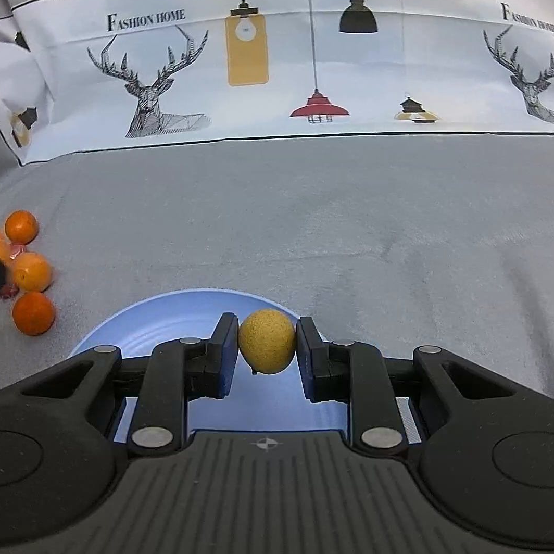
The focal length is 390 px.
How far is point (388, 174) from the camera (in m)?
0.415
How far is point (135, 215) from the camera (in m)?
0.398
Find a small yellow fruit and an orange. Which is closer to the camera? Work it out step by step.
Small yellow fruit: pixel (267, 334), depth ≈ 12.4 cm
Orange: pixel (33, 312), depth ≈ 27.9 cm
Compare the depths: 12.4 < 27.9
Closer to the camera: small yellow fruit
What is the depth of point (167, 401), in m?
0.070
